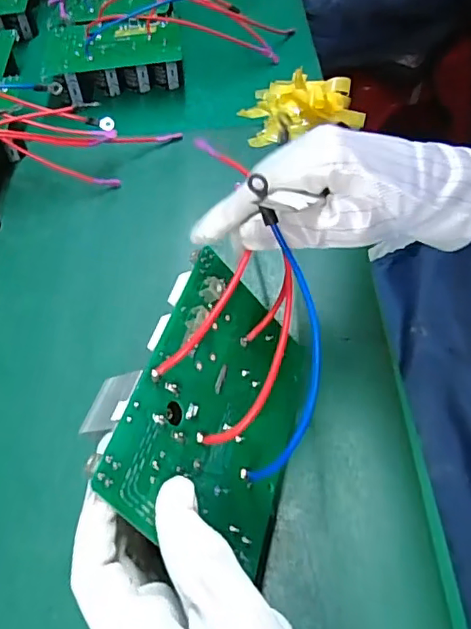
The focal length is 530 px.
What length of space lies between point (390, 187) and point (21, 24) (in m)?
0.589

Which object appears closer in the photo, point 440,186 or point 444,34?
point 440,186

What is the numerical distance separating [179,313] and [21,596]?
0.614 ft

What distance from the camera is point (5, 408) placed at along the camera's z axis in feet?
1.266

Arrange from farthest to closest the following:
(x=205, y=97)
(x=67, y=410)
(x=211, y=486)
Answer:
(x=205, y=97) → (x=67, y=410) → (x=211, y=486)

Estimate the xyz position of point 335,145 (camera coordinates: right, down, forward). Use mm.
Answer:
(55, -94, 285)

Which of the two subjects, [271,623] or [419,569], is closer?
[271,623]

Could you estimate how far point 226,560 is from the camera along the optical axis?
0.843 ft

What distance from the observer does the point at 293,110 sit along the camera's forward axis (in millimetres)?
531

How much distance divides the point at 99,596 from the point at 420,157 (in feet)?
0.876

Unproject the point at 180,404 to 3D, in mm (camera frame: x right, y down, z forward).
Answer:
(-30, 43, 294)

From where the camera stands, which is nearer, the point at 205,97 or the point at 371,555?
the point at 371,555

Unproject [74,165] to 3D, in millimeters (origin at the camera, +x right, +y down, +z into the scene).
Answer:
(-163, -151, 504)

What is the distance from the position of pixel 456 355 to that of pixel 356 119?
0.241 m

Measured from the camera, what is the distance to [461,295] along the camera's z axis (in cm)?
56.9

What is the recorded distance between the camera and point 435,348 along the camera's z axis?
480 millimetres

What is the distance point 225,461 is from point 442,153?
0.213 meters

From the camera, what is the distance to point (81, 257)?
459mm

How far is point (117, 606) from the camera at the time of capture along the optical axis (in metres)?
0.239

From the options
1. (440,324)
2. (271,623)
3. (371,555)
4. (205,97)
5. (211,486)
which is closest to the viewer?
(271,623)

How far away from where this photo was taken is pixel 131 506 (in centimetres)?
25.9

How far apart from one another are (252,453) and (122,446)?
9.2cm

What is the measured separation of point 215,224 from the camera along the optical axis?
1.007 feet
